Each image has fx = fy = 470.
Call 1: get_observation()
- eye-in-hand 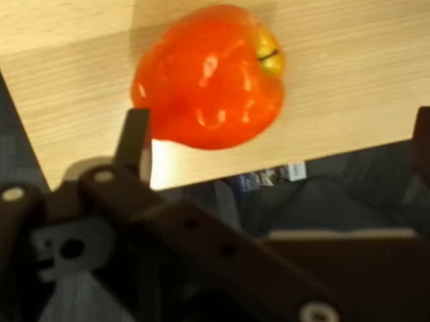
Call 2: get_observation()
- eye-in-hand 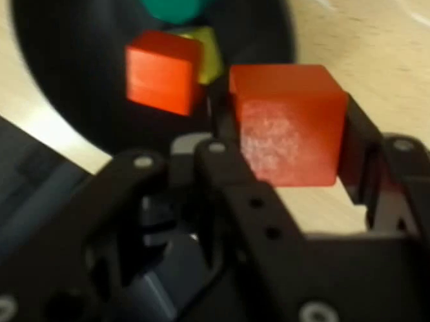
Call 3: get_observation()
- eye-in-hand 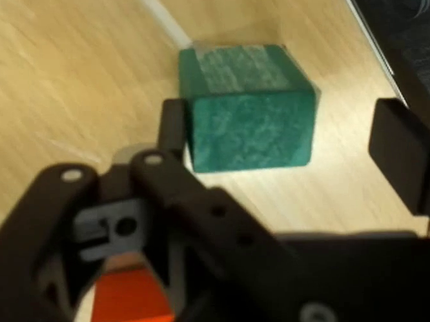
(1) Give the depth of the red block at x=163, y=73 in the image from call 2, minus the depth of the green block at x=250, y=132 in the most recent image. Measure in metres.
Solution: 0.114 m
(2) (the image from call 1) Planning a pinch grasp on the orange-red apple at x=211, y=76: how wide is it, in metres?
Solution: ~0.078 m
